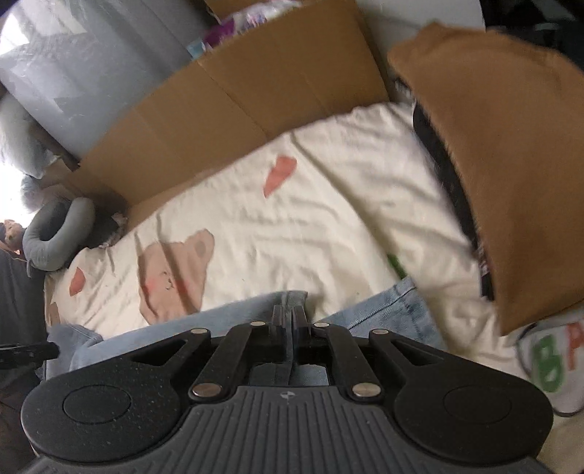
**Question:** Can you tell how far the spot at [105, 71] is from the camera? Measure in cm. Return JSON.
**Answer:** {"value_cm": 38.2}

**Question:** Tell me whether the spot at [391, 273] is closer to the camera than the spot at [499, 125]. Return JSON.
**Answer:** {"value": false}

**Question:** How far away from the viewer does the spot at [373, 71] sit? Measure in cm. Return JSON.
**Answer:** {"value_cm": 31.9}

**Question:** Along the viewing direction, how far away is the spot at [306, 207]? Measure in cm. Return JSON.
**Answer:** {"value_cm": 32.9}

